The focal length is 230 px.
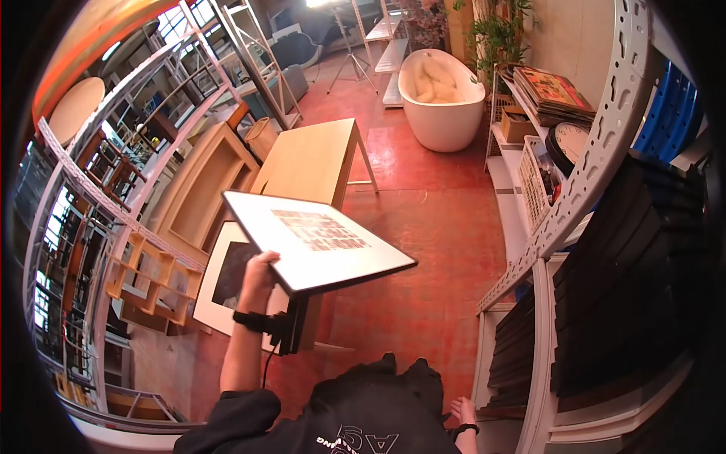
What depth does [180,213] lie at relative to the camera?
1.61m

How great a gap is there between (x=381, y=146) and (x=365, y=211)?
76.7cm

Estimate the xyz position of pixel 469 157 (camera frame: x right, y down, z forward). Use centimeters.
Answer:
(94.3, -58.6, 194.2)

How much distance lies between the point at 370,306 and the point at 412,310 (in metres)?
0.27

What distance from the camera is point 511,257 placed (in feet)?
3.73

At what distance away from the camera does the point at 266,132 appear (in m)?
2.35

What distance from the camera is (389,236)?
66.70 inches

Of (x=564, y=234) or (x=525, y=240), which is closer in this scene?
(x=564, y=234)

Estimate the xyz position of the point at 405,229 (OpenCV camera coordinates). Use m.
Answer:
(0.285, 0.058, 1.718)

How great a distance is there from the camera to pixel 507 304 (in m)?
1.17

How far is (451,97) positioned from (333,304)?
2345 millimetres

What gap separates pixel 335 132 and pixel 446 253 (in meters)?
1.08

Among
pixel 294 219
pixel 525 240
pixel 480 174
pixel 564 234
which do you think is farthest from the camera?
pixel 480 174

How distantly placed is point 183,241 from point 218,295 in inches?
54.79

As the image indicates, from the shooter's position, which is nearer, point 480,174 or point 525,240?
point 525,240

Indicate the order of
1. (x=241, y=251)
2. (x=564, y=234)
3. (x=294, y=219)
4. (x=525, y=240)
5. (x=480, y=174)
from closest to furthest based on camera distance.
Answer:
(x=564, y=234), (x=294, y=219), (x=241, y=251), (x=525, y=240), (x=480, y=174)

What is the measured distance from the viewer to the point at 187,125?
1.61 metres

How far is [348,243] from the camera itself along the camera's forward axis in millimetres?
671

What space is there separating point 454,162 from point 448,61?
3.982 feet

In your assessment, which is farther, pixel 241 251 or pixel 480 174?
pixel 480 174

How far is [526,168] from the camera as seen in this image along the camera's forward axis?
1.00m

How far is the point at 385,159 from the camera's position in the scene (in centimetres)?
213.5

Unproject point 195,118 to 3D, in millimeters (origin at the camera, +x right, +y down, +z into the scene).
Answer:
(-1673, -1000, 1640)
